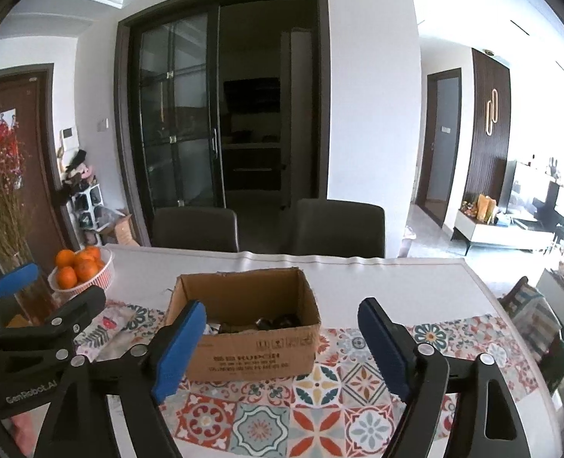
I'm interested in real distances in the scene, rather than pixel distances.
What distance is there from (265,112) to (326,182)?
219.1 centimetres

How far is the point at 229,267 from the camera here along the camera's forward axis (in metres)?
0.703

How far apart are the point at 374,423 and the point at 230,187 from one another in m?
3.572

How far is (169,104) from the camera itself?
1425mm

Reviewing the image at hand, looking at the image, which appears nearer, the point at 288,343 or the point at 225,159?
the point at 288,343

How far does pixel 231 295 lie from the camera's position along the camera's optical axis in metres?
0.441

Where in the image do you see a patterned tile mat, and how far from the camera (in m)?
[316, 416], 0.302 m

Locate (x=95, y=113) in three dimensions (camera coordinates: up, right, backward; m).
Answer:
(0.979, -1.533, -1.323)

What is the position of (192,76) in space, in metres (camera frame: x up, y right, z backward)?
(1.077, -0.622, -1.326)

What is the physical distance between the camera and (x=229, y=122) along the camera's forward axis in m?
3.242

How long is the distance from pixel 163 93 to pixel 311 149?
119.2cm

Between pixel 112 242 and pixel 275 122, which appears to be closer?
pixel 112 242

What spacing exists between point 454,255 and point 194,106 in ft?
9.199

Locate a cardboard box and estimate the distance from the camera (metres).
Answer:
(254, 358), 0.327 metres

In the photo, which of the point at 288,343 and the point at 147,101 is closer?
the point at 288,343

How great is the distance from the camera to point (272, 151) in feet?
10.902

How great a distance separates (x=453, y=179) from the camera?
7.549 ft

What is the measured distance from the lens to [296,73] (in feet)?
4.525

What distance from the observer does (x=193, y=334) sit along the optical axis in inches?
4.06
